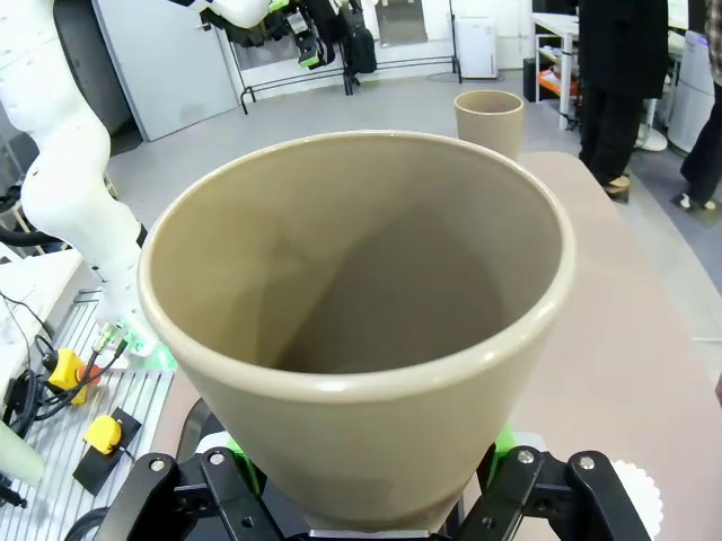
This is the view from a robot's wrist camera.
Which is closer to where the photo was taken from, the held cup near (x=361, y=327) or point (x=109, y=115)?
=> held cup near (x=361, y=327)
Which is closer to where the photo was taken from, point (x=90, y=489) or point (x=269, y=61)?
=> point (x=90, y=489)
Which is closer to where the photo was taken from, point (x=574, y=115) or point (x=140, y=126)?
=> point (x=574, y=115)
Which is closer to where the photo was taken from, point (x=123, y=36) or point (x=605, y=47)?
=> point (x=605, y=47)
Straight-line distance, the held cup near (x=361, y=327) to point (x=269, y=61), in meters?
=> 4.0
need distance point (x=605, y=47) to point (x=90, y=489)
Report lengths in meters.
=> 2.2
